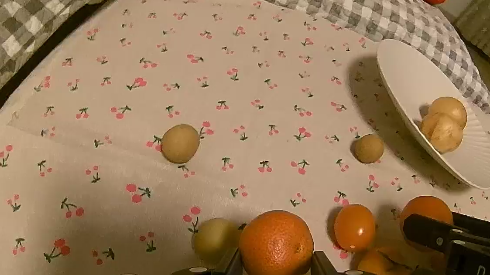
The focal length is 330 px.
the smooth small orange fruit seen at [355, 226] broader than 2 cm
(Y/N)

Y.

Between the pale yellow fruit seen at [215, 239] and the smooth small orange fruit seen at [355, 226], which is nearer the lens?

pale yellow fruit

